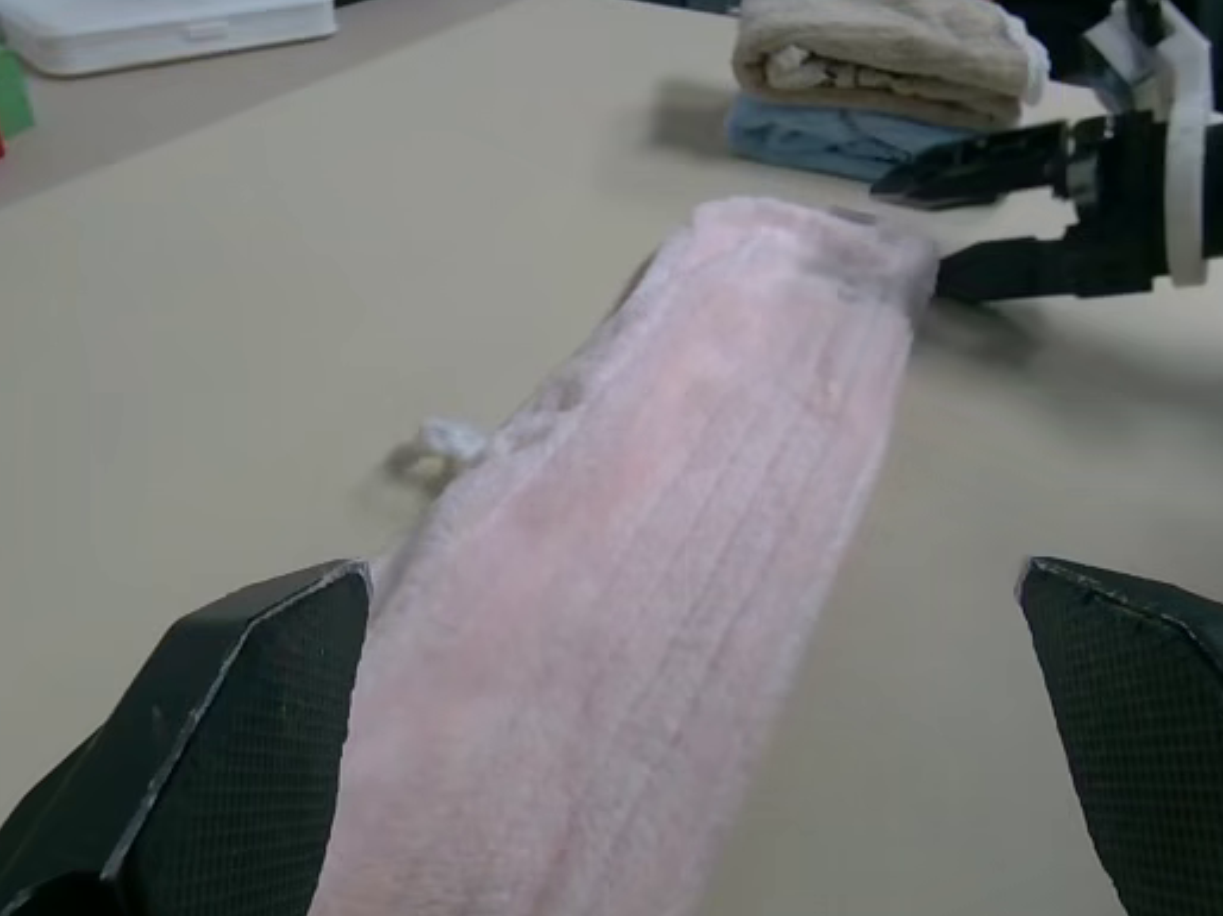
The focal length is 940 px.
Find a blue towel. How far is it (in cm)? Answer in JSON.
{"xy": [850, 143], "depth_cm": 51.5}
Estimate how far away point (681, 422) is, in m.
0.314
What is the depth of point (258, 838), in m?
0.071
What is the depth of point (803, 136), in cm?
51.9
